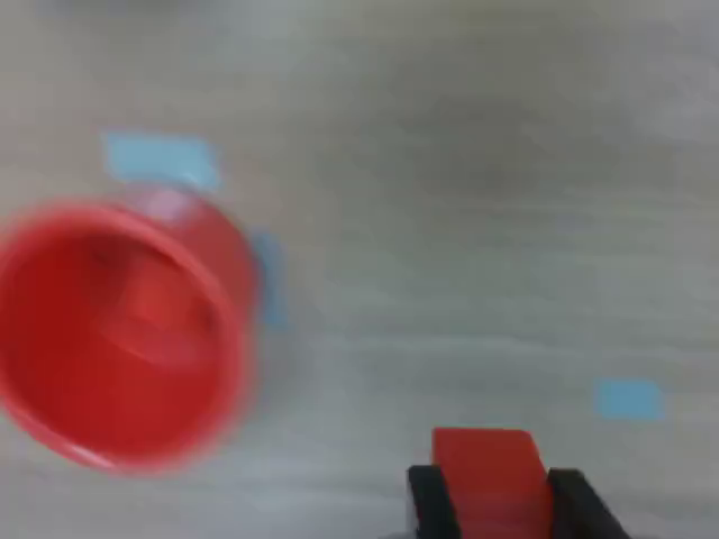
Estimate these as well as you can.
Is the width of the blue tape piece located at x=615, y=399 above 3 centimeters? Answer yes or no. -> no
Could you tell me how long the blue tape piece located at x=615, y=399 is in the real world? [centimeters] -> Estimated 2.9 centimeters.
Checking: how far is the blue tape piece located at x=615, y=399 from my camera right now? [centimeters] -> It's roughly 30.8 centimeters from the lens.
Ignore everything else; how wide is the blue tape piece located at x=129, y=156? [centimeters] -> Close to 1.9 centimeters.
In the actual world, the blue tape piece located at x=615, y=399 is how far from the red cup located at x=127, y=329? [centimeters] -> Just about 21.8 centimeters.
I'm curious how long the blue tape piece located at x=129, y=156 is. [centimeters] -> Around 4.6 centimeters long.
